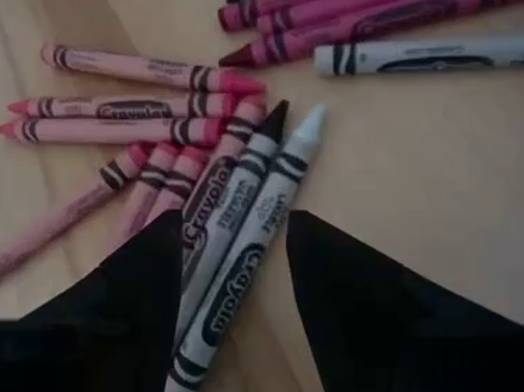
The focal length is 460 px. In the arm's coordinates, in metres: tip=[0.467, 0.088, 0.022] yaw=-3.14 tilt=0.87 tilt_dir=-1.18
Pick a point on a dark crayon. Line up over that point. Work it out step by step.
Dark crayon: at (230, 184)
Where the gripper would land: (261, 247)
Gap right in the image ~ -0.008 m
Gap up in the image ~ 0.019 m
Image right, in the arm's axes = (cos(yaw), sin(yaw)) = (cos(-3.14), sin(-3.14)) = (-1.000, -0.002)
Image up, in the arm's axes = (-sin(yaw), cos(yaw)) = (0.002, -1.000)
Move = gap right * image right + gap up * image up = -0.008 * (-1.000, -0.002) + 0.019 * (0.002, -1.000) = (0.008, -0.019) m
New position = tip + move = (0.467, 0.088) + (0.008, -0.019) = (0.475, 0.069) m
Length of the move = sqrt(0.008**2 + (-0.019)**2) = 0.021 m
Lined up before moving (within 0.02 m)? 0.021 >= 0.02, so no
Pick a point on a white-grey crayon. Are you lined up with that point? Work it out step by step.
White-grey crayon: at (273, 200)
Where the gripper would land: (261, 247)
Gap right in the image ~ 0.004 m
Gap up in the image ~ 0.013 m
Image right, in the arm's axes = (cos(yaw), sin(yaw)) = (cos(-3.14), sin(-3.14)) = (-1.000, -0.002)
Image up, in the arm's axes = (-sin(yaw), cos(yaw)) = (0.002, -1.000)
Move = gap right * image right + gap up * image up = 0.004 * (-1.000, -0.002) + 0.013 * (0.002, -1.000) = (-0.004, -0.013) m
New position = tip + move = (0.467, 0.088) + (-0.004, -0.013) = (0.463, 0.075) m
Length of the move = sqrt((-0.004)**2 + (-0.013)**2) = 0.014 m
Lined up (within 0.02 m)? 0.014 < 0.02, so yes
